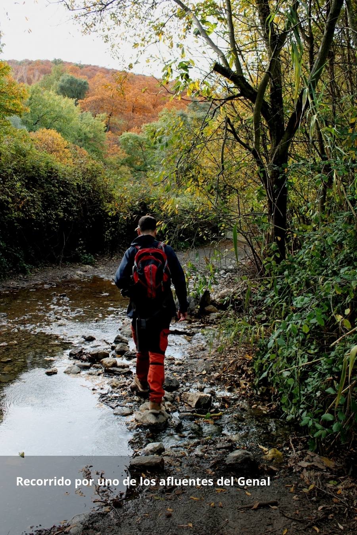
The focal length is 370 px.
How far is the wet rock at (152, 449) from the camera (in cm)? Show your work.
Edge pixels: (142, 450), (164, 449)
True size ≈ 20.1 cm
Apparent size = √((164 − 142)² + (450 − 449)²) = 22 px
Distance = focal length × true size / apparent size = 370 × 20.1 / 22 = 338.0 cm
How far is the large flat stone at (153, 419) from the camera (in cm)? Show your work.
Edge pixels: (135, 416), (167, 420)
True size ≈ 34.4 cm
Apparent size = √((167 − 135)² + (420 − 416)²) = 32 px
Distance = focal length × true size / apparent size = 370 × 34.4 / 32 = 397.8 cm
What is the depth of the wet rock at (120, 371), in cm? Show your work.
Edge pixels: (104, 370), (132, 371)
True size ≈ 38.5 cm
Apparent size = √((132 − 104)² + (371 − 370)²) = 28 px
Distance = focal length × true size / apparent size = 370 × 38.5 / 28 = 508.8 cm
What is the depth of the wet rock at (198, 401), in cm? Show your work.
Edge pixels: (181, 398), (211, 398)
True size ≈ 34.1 cm
Apparent size = 211 − 181 = 30 px
Distance = focal length × true size / apparent size = 370 × 34.1 / 30 = 420.6 cm
